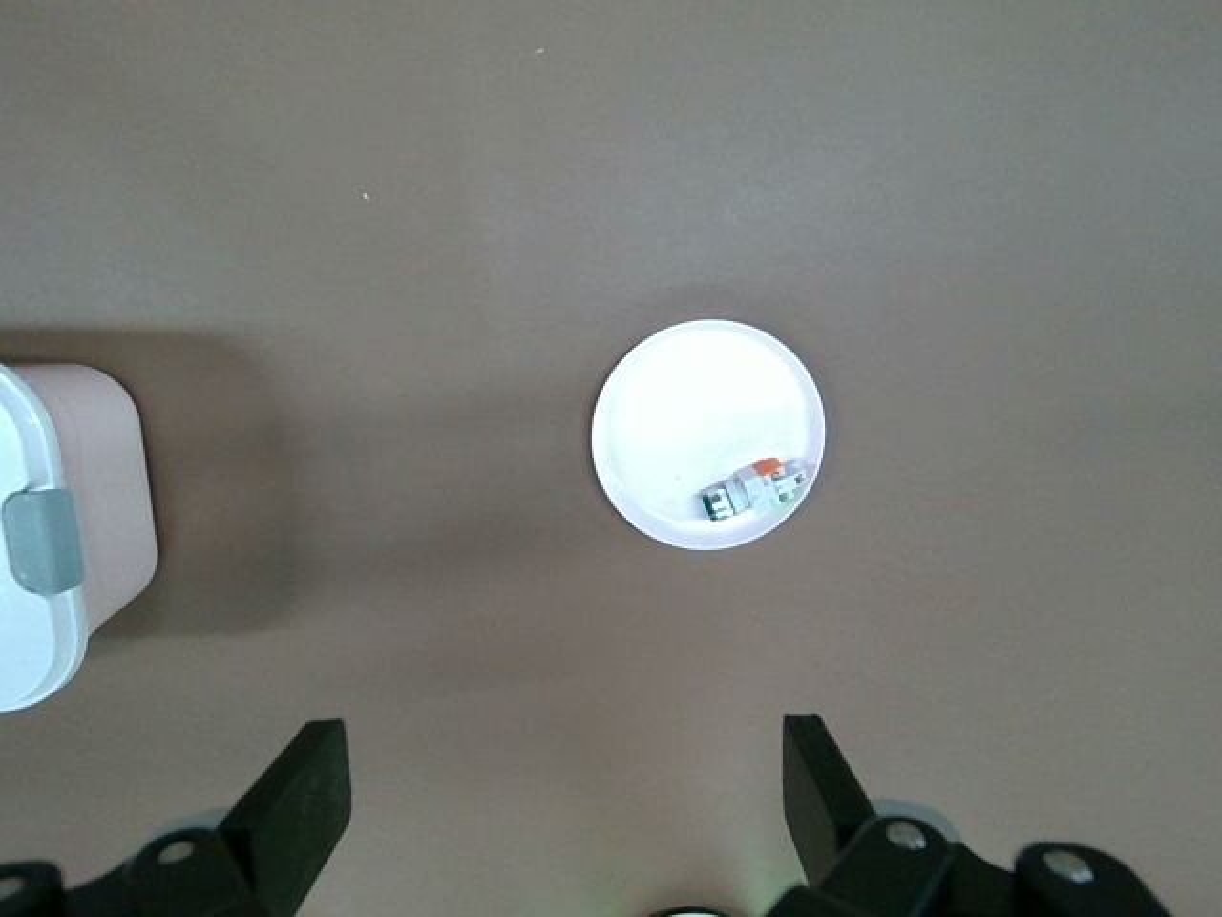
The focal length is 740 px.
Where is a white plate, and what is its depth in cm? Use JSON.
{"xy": [707, 400], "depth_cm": 59.0}
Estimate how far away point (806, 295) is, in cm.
57.7
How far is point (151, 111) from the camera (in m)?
0.541
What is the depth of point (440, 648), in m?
0.637
